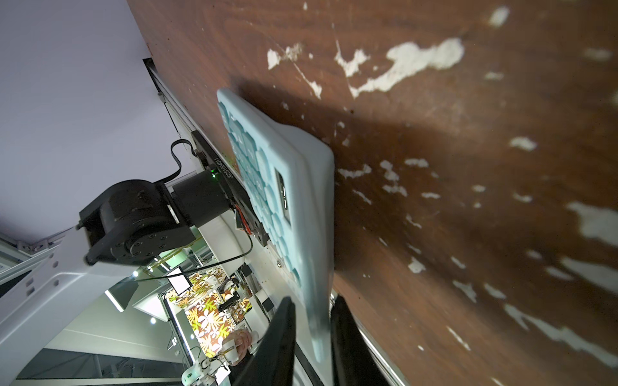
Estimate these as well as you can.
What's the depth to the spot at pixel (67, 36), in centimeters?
~34.0 centimetres
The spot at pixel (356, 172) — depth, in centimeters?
~9.8 centimetres
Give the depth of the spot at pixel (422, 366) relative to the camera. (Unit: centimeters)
~13.4 centimetres
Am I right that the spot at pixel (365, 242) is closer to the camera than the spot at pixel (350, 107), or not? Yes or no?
no
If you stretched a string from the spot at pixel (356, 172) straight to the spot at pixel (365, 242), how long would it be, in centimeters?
~4.1 centimetres
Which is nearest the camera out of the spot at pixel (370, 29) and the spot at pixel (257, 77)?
the spot at pixel (370, 29)
